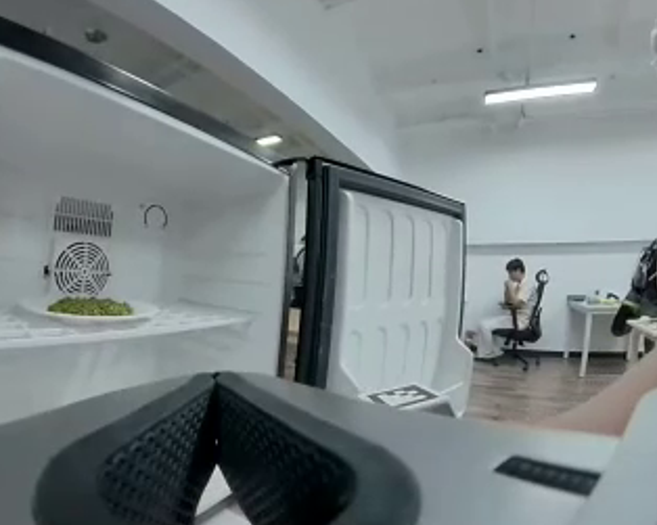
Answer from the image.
The range from the camera to the fridge @ (76, 289) is 31.9 centimetres.
distance from the fridge @ (76, 289) to the spot at pixel (86, 130) is roughly 22.6 centimetres
The estimated depth of the spot at pixel (273, 229) from the camera is 42.3 centimetres.
The spot at pixel (86, 130) lies at roughly 20.5 centimetres from the camera.
